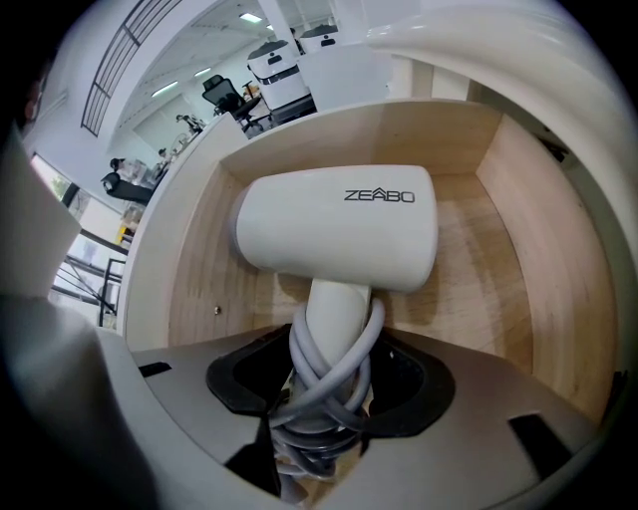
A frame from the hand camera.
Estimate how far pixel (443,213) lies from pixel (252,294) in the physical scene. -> 18.7 cm
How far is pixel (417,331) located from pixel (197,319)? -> 14.9 cm
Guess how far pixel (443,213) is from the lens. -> 11.2 cm
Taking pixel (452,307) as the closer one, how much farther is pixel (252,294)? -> 4.0 cm
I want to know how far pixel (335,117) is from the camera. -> 8.1 cm
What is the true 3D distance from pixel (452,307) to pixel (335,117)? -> 15.8 cm
